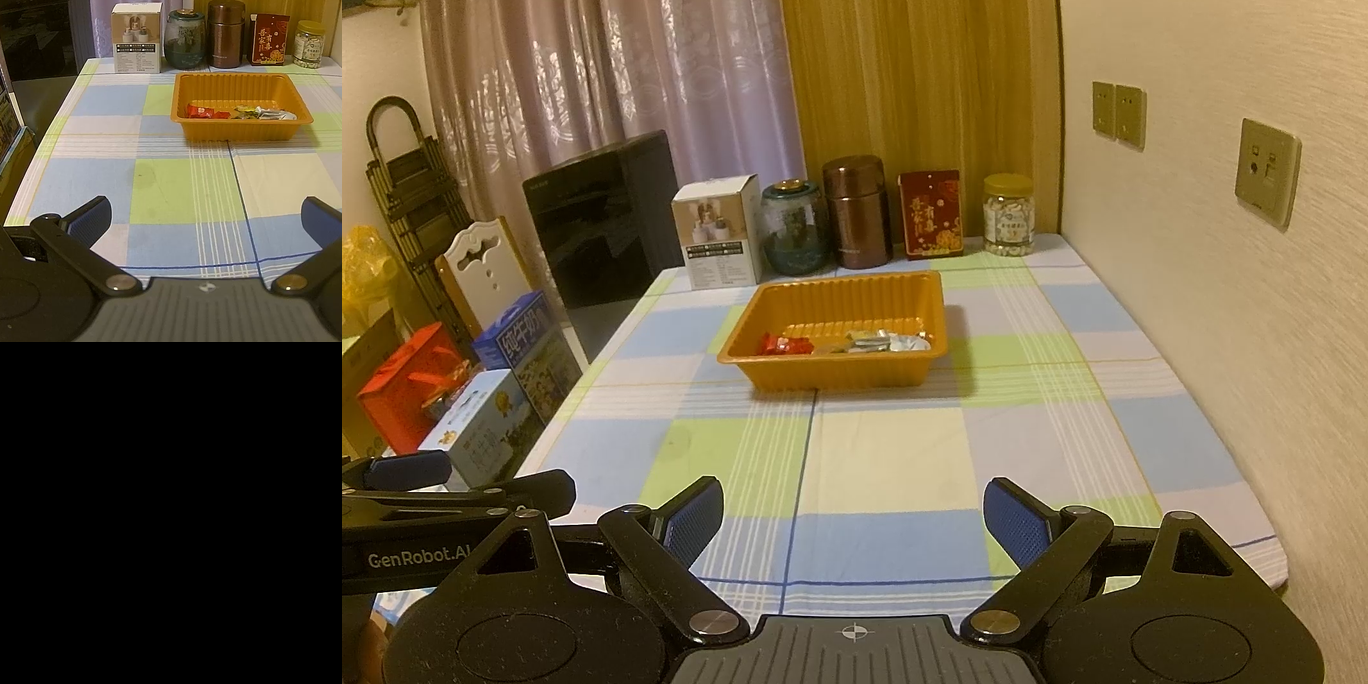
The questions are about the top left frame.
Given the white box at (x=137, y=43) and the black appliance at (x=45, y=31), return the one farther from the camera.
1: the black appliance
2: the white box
1
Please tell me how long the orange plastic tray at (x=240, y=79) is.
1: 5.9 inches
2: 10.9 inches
2
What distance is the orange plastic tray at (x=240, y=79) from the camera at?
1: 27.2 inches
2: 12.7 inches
1
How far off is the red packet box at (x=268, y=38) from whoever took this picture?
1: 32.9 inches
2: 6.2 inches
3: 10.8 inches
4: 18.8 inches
1
